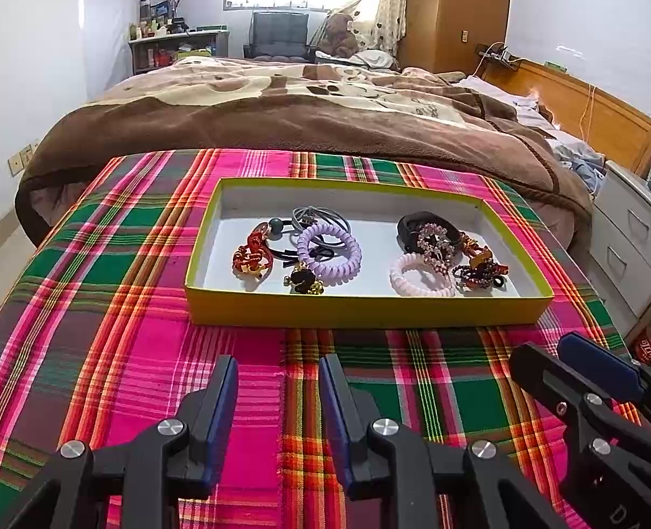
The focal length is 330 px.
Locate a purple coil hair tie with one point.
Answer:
(331, 252)

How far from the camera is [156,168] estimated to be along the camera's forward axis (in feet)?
1.20

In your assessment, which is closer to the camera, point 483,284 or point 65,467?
point 65,467

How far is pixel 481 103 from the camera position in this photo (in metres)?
1.22

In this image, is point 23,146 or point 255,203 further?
point 23,146

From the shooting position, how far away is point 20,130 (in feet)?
3.13

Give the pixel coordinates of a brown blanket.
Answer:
(285, 118)

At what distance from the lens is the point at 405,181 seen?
414 millimetres

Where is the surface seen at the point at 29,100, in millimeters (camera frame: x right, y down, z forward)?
(-1385, -838, 965)

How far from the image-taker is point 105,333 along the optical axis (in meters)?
0.18

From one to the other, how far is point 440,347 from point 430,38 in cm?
242.4

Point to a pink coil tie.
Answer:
(422, 276)

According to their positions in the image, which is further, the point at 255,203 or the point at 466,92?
the point at 466,92

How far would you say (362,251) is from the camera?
28.4 centimetres

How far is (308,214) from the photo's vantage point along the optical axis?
297 millimetres

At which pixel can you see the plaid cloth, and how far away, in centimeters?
(134, 333), 18.8 centimeters

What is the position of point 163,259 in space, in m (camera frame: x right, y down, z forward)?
(-0.131, -0.005, 0.247)

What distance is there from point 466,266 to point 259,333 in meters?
0.18

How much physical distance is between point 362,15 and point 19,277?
302.1 centimetres

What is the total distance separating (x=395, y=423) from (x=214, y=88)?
1.01m

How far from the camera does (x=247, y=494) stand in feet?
0.42

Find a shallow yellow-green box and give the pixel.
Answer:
(360, 310)
